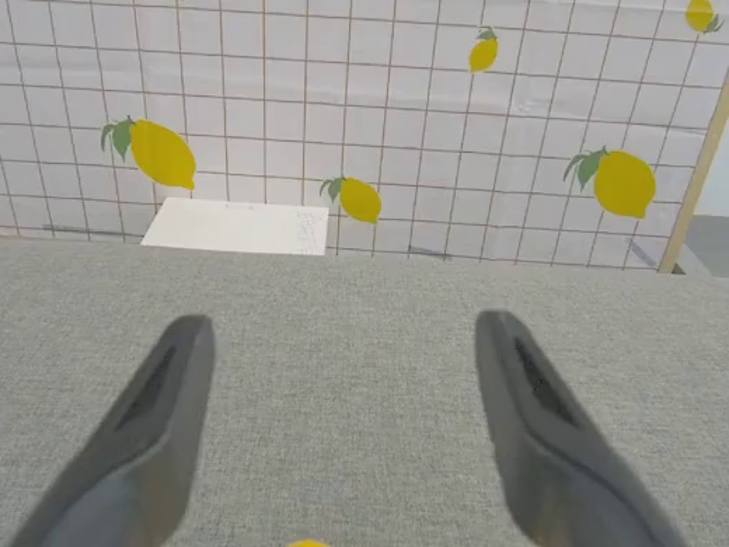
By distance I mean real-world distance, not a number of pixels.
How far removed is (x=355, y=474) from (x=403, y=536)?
31 mm

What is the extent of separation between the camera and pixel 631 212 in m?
0.93

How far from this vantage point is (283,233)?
85.4 cm

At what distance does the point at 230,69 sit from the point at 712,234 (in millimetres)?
821

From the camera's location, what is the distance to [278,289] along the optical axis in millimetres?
364

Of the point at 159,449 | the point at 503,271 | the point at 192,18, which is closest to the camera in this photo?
the point at 159,449

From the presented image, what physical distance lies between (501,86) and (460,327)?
56.6 cm

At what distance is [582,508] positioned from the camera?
7.8cm

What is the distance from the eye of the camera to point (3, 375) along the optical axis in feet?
0.94

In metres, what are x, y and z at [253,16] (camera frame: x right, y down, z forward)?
(-0.129, -0.296, 0.784)

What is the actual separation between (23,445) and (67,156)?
0.71 metres

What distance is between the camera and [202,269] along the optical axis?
1.230ft

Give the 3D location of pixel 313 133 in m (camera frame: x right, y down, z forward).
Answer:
(-0.066, -0.177, 0.863)

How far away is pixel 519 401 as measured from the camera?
9.3 cm

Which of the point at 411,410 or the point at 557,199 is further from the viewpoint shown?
the point at 557,199

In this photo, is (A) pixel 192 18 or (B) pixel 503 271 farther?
(A) pixel 192 18

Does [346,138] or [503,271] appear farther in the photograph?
[346,138]

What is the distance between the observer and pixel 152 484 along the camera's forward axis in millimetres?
79

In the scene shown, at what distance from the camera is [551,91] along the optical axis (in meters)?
0.84

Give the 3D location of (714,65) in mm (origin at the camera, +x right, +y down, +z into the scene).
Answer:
(406, -243, 825)

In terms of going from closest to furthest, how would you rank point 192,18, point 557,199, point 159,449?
point 159,449 < point 192,18 < point 557,199

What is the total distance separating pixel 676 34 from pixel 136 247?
0.69 meters

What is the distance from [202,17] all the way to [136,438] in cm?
78.7
